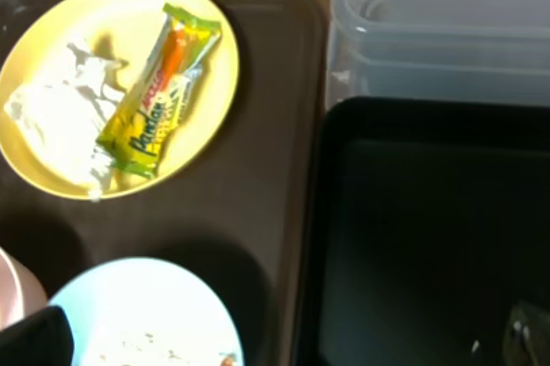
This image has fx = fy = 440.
> Would a gripper entering from the left border of the photo reach the bowl @ (137, 297) sooner than one entering from the right border? Answer in JSON.
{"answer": "yes"}
> For the slowest grab of the bowl @ (137, 297), should the gripper parked at the right or left edge of the picture be used? Answer in JSON.
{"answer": "right"}
